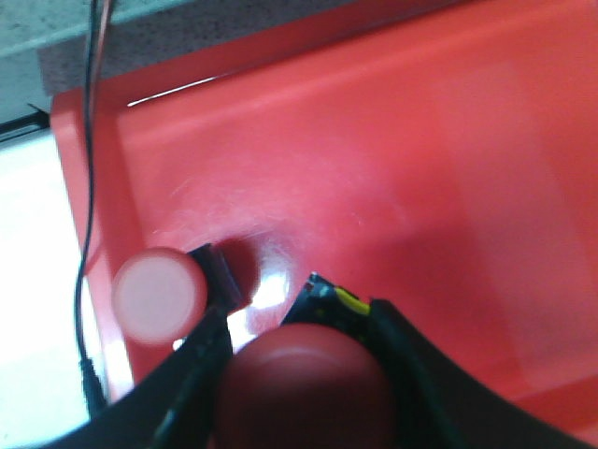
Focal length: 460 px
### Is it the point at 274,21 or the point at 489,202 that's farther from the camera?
point at 489,202

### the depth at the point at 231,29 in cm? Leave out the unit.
20.9

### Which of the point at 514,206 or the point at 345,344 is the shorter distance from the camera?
point at 345,344

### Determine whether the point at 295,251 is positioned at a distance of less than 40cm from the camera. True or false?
true

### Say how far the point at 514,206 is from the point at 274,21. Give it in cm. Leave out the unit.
15.9

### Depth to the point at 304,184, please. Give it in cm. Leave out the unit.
25.8

